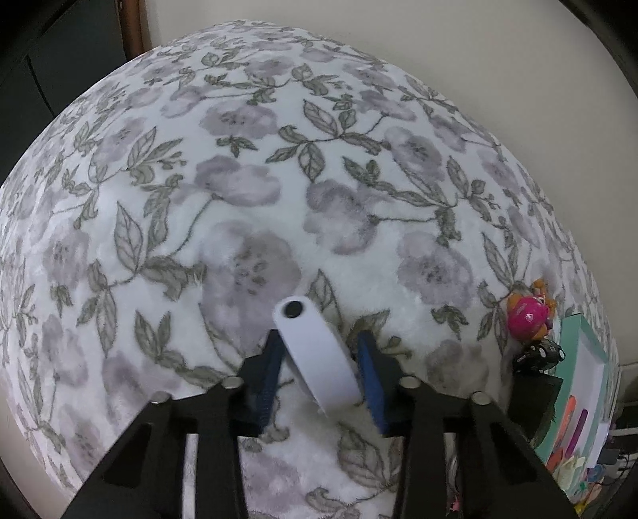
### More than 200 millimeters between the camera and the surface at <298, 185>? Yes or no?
No

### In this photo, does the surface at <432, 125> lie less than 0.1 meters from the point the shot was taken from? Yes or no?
No

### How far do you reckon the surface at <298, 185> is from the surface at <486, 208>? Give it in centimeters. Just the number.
18.5

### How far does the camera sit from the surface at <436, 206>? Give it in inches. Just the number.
7.2

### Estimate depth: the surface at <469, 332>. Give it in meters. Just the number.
0.154

